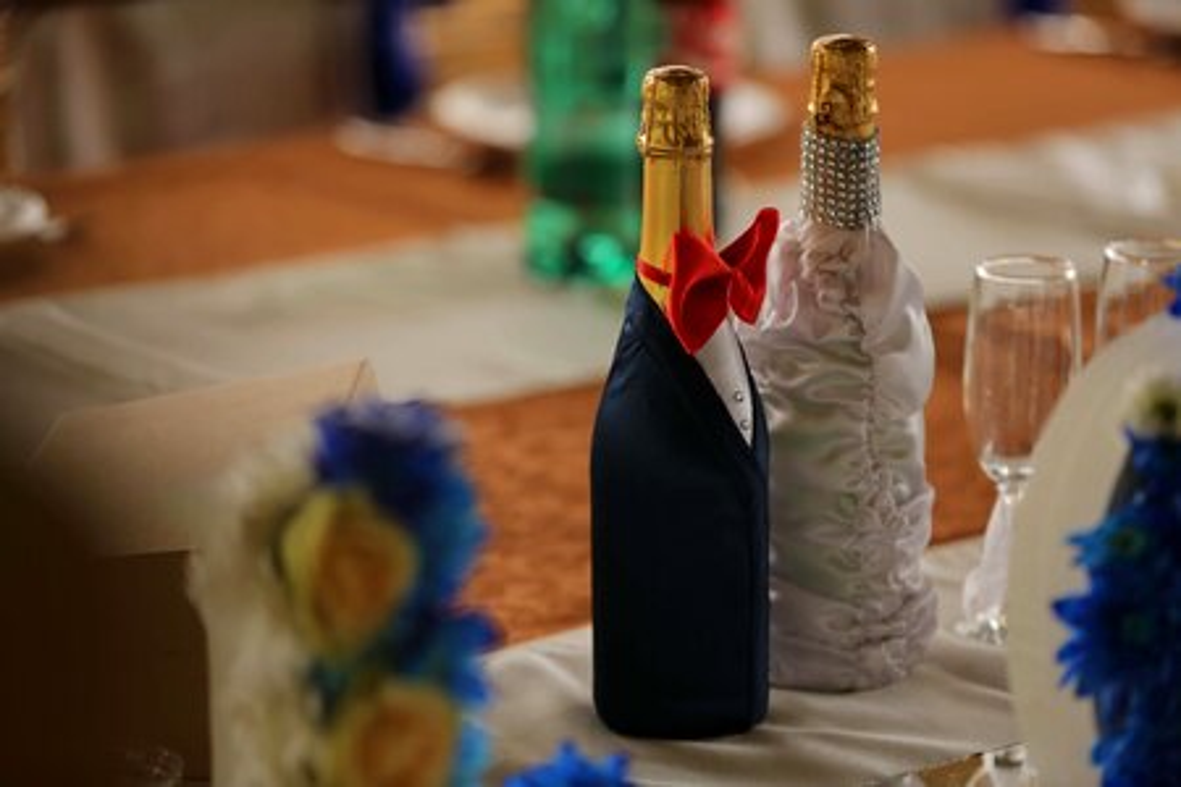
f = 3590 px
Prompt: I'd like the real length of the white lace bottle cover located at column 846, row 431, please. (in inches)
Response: 11.9 inches

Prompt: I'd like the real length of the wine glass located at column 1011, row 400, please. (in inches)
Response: 7.4 inches

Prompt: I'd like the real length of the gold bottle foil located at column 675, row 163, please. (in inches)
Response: 4.3 inches

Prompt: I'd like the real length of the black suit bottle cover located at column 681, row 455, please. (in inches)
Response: 11.8 inches

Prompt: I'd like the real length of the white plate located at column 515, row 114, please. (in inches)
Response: 10.8 inches

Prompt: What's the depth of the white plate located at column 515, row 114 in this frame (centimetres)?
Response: 274.7 centimetres

